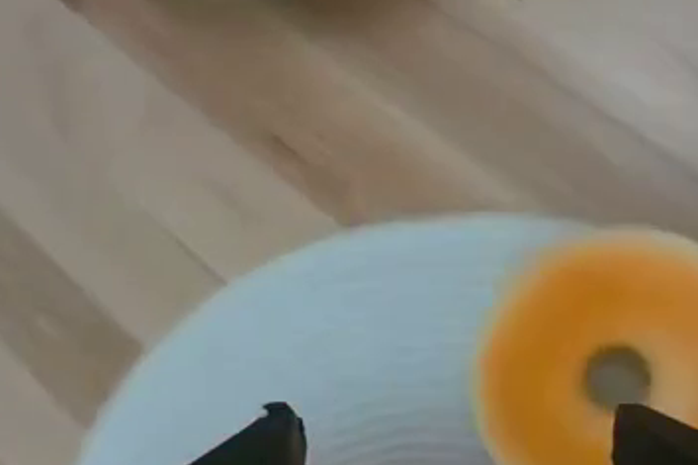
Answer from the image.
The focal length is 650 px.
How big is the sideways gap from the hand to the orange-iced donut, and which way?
0.051 meters to the right.
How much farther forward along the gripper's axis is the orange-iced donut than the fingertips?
About 0.060 meters.
